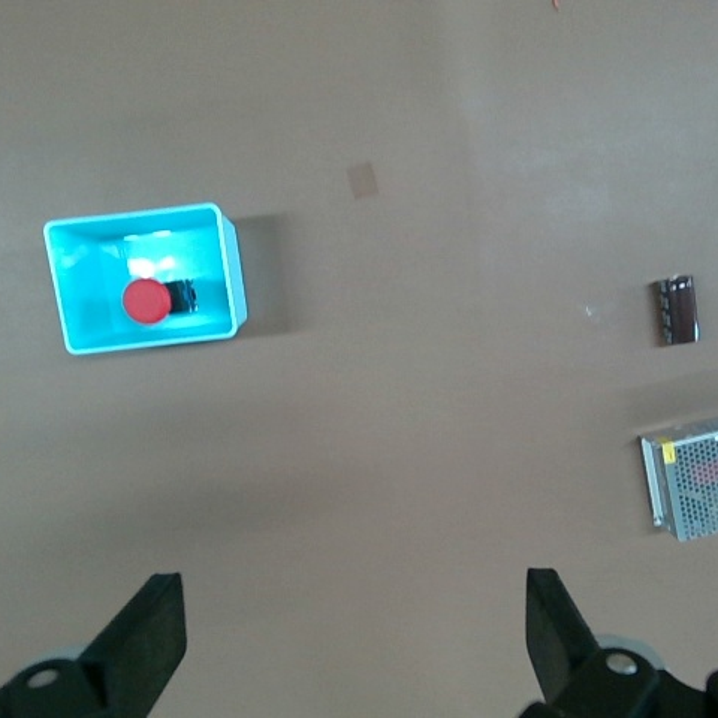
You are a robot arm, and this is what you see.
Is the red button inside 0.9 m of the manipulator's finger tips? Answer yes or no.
yes
